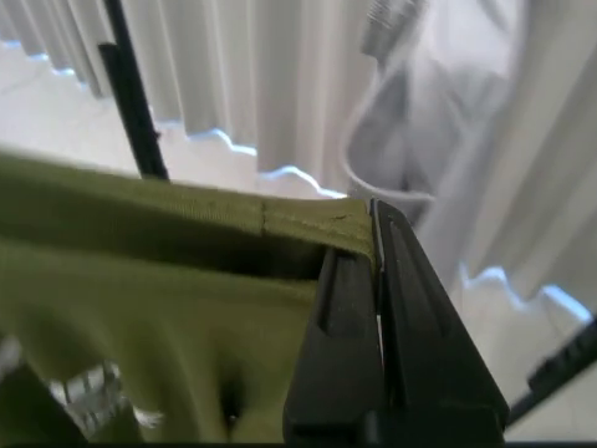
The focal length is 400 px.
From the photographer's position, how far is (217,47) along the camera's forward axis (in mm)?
1352

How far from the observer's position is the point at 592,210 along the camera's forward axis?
36.14 inches

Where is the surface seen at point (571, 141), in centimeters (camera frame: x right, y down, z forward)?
(62.7, -19.1, 86.1)

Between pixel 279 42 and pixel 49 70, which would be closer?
pixel 279 42

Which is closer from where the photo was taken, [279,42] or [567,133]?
[567,133]

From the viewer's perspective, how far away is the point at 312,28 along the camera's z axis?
1.091 meters

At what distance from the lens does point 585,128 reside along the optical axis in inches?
32.66

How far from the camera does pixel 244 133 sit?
5.065ft

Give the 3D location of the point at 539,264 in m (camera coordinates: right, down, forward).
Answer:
(0.689, 0.116, 1.087)

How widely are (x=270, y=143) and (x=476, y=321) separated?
883 mm

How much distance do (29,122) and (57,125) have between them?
116 millimetres

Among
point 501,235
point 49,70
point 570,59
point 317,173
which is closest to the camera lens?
point 570,59

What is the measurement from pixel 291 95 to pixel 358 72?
0.275 m

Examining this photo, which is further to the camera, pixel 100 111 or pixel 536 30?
pixel 100 111

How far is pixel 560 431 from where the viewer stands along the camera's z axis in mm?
913

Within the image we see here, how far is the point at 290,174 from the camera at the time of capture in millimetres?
1514

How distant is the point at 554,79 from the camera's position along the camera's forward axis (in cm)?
81.4

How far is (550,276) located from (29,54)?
240.0 cm

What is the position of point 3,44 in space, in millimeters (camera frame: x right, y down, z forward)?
(-1491, -912, 2132)

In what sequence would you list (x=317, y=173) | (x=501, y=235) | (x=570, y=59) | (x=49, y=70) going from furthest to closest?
(x=49, y=70) > (x=317, y=173) > (x=501, y=235) > (x=570, y=59)

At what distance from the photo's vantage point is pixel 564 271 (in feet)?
3.504

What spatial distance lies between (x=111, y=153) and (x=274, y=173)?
629 mm

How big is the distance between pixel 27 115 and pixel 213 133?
0.776m
